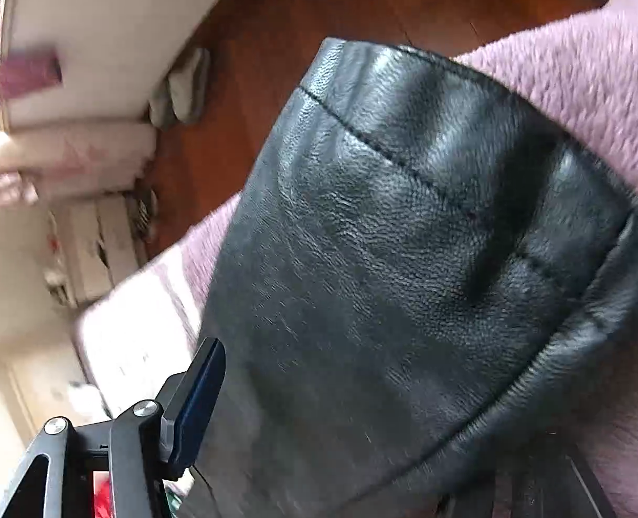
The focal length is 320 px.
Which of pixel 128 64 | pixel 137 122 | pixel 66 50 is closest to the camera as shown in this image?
pixel 66 50

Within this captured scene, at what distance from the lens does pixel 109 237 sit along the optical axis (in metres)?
1.771

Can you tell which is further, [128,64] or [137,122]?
[137,122]

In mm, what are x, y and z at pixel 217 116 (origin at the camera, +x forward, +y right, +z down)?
(1228, -422, -608)

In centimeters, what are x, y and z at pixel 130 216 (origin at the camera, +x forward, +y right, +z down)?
(190.8, -126.6, -29.7)

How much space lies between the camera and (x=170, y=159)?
156.9 centimetres

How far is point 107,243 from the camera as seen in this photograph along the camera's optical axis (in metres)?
1.751

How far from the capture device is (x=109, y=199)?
182.4 centimetres

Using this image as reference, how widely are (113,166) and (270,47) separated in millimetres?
1161

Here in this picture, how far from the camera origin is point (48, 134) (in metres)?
1.149

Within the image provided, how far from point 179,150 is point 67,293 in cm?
108.9

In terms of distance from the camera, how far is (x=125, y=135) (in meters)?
1.497

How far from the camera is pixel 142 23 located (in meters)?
0.882

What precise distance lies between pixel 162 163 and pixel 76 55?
2.815 ft

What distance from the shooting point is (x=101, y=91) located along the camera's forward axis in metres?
1.137

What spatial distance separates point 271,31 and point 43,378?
2.406 metres

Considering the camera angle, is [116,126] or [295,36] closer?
[295,36]

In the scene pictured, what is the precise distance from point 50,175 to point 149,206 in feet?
2.237

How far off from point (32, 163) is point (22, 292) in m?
1.043

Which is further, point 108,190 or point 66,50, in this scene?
point 108,190

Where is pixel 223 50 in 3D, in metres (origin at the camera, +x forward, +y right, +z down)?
(1.148, -0.401, -0.916)

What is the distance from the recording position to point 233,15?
1062mm

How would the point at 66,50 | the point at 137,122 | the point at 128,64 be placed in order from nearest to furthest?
the point at 66,50 < the point at 128,64 < the point at 137,122
